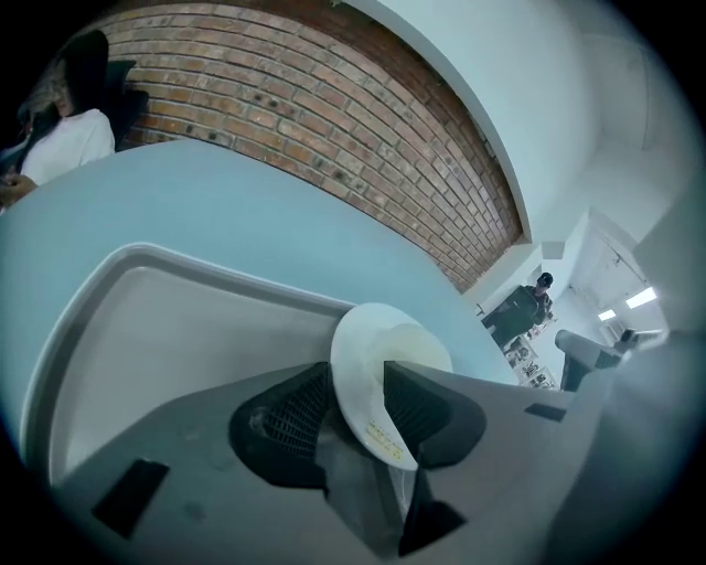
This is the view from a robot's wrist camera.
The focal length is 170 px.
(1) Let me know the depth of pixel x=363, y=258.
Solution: 34 centimetres.
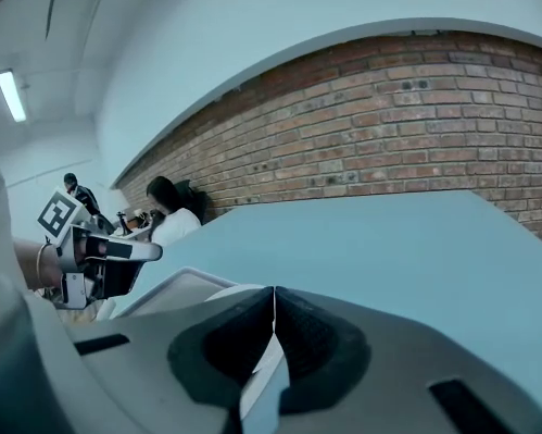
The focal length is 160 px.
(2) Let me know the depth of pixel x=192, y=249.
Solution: 56 centimetres.
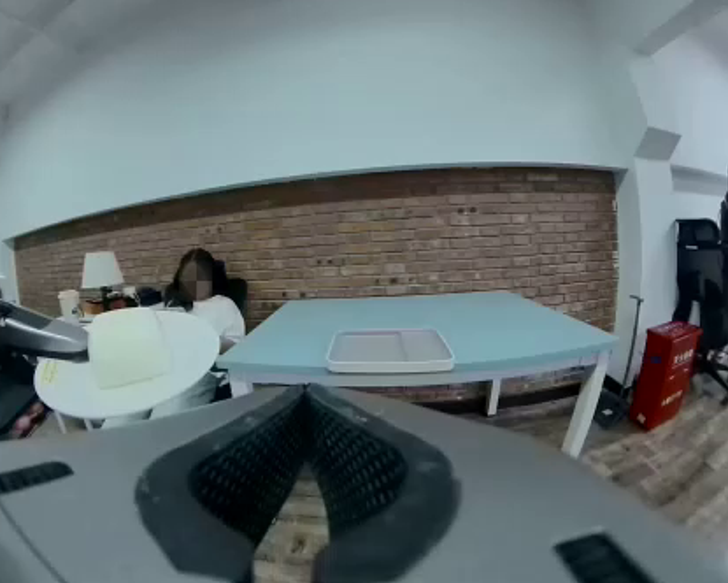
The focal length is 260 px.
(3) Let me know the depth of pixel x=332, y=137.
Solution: 118 centimetres.
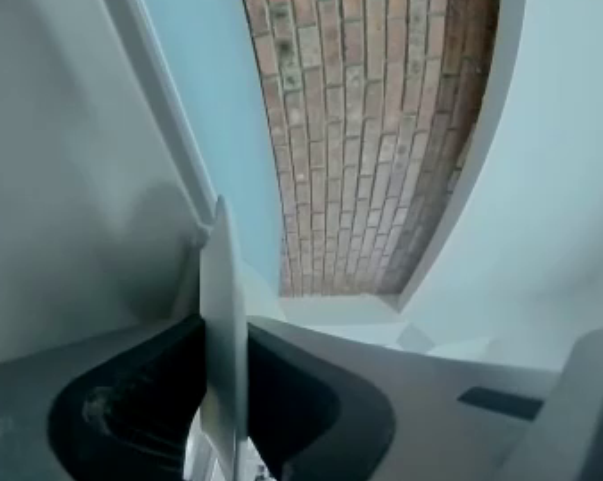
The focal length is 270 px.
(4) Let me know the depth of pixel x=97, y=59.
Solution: 8 centimetres.
